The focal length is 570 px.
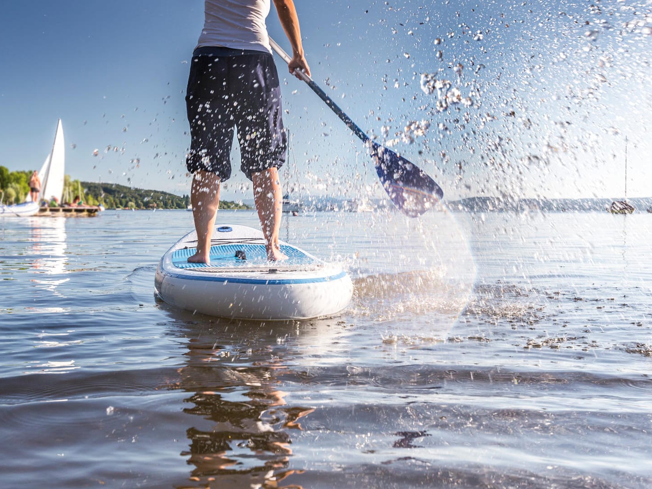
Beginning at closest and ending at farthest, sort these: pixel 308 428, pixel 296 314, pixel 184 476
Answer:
1. pixel 184 476
2. pixel 308 428
3. pixel 296 314

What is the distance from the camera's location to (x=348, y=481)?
61.0 inches

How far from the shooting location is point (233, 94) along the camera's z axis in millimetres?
4372

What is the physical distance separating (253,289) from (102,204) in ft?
237

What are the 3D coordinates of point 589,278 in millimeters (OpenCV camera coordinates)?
(3077, 400, 6876)

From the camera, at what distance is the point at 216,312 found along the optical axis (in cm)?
403

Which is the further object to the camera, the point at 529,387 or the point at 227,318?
the point at 227,318

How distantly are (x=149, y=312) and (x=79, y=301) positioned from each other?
0.85 meters

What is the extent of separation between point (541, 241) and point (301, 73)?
11885 mm

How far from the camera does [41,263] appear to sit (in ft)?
25.7

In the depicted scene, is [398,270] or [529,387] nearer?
[529,387]

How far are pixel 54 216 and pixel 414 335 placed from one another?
46.4 metres

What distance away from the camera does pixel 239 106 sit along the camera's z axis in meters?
4.41

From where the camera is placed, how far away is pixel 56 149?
53270 mm

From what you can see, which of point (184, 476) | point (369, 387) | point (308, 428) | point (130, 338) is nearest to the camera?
point (184, 476)

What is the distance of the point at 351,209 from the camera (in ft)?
23.1

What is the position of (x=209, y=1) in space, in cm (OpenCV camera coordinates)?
(-94, -197, 454)

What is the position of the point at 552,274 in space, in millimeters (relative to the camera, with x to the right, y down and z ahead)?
(2841, 379, 7361)

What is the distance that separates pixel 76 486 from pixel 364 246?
417 inches

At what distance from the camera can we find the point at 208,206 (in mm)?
4431

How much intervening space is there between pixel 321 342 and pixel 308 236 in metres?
12.7

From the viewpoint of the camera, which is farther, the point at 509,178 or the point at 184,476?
the point at 509,178

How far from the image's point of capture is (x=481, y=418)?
81.5 inches
